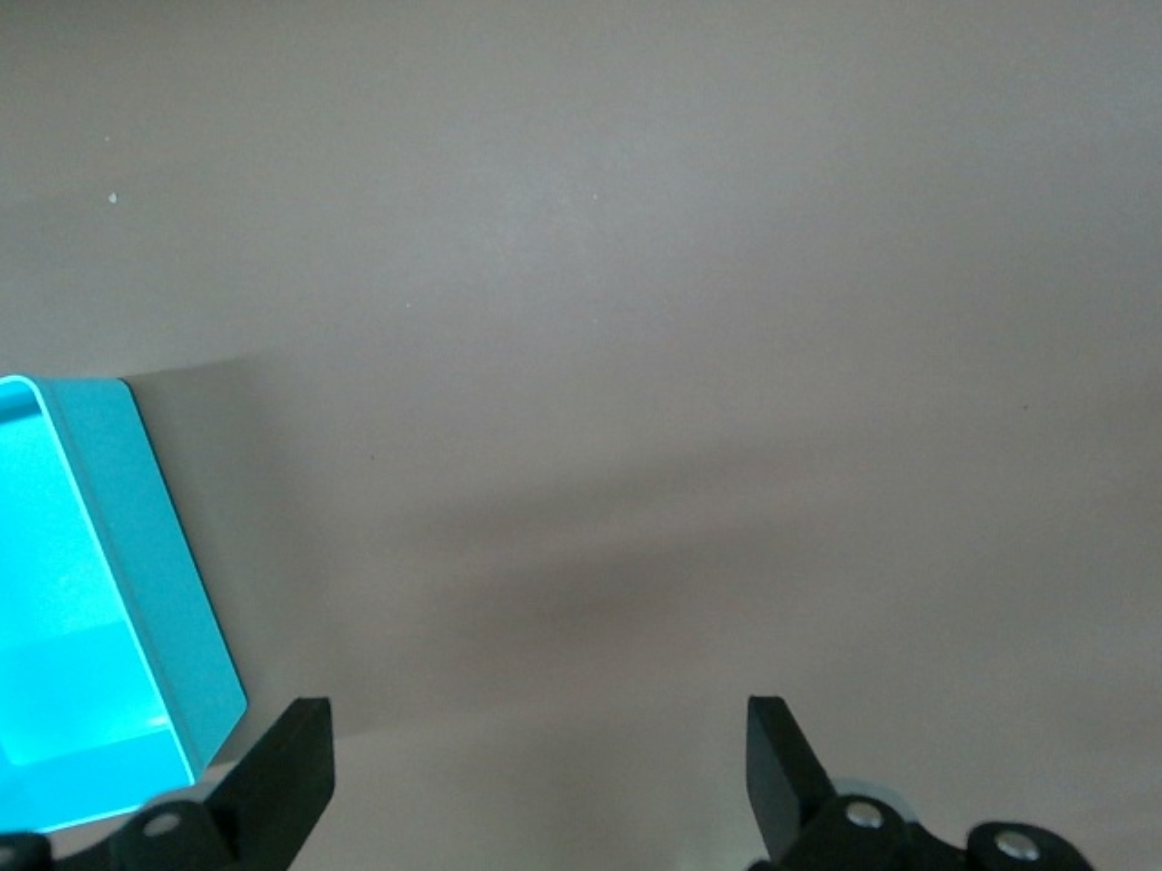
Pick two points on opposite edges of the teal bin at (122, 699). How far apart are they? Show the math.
True size ≈ 33.2 cm
Opposite edges: (122, 383), (122, 812)
Apparent size = 812 − 383 = 429 px
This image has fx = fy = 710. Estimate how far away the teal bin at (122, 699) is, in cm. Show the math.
Distance from the camera = focal length × true size ÷ apparent size = 710 × 33.2 ÷ 429 = 54.9 cm
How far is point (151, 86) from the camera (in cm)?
51.2
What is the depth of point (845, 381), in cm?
54.7
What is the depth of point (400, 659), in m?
0.599
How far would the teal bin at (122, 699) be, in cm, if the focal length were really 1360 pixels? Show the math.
Distance from the camera = focal length × true size ÷ apparent size = 1360 × 33.2 ÷ 429 = 105.2 cm
